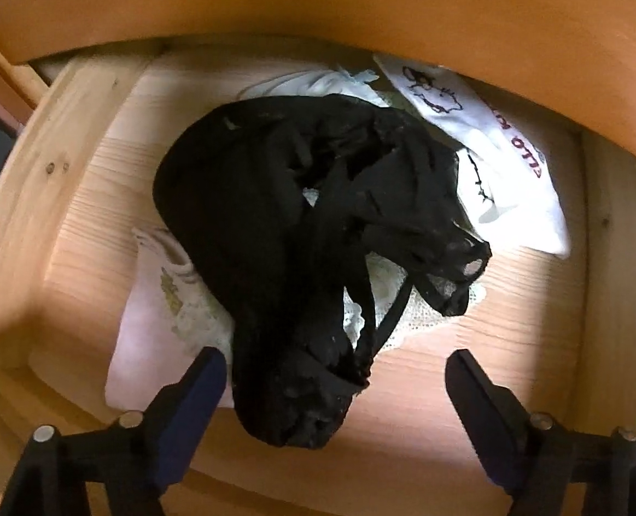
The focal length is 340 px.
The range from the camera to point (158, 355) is 14.7 centimetres.
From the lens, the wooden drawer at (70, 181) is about 18.0 centimetres away.
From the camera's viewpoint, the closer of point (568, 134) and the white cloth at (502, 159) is the white cloth at (502, 159).
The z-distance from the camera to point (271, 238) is 11.3 centimetres.
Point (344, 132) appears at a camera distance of 12.5 centimetres.
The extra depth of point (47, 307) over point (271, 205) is 5.5 centimetres.
